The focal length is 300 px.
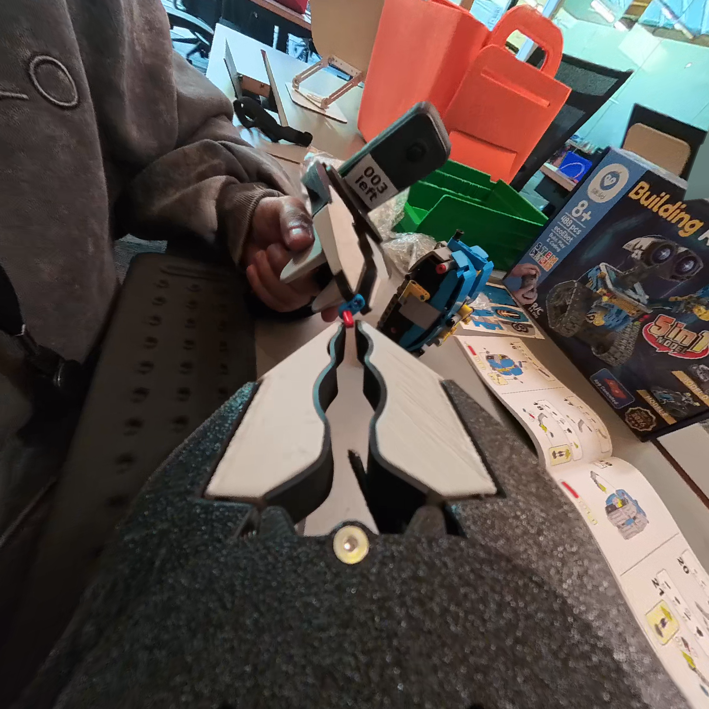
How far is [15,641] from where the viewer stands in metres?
0.11

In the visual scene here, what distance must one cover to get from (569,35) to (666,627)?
6308 millimetres

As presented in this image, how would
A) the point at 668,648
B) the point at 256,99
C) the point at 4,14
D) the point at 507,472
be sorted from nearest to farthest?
the point at 507,472
the point at 4,14
the point at 668,648
the point at 256,99

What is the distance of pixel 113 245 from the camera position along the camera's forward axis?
264 mm

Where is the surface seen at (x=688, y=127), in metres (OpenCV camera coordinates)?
(1.429, -0.972, 1.272)

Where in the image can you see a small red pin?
(347, 317)

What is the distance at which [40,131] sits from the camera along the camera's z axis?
6.55 inches

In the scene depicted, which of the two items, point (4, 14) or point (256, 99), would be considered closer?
point (4, 14)

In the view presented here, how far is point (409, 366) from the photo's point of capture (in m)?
0.10

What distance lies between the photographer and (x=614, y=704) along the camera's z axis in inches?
1.43

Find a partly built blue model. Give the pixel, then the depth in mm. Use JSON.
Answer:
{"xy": [437, 291], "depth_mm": 268}

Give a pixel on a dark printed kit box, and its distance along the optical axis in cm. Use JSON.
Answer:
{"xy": [633, 307], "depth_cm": 38.2}

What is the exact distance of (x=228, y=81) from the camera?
28.63 inches

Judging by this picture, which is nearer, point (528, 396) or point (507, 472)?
point (507, 472)

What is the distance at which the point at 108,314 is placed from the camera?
220 mm

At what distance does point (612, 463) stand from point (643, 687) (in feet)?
1.25

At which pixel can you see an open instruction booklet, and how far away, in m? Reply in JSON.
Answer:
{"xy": [556, 441], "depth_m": 0.301}

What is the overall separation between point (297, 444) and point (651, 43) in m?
5.56

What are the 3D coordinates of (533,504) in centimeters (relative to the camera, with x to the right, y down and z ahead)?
(3.7, 3.1, 6.1)

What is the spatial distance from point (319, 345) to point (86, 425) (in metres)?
0.15

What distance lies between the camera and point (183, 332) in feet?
0.73
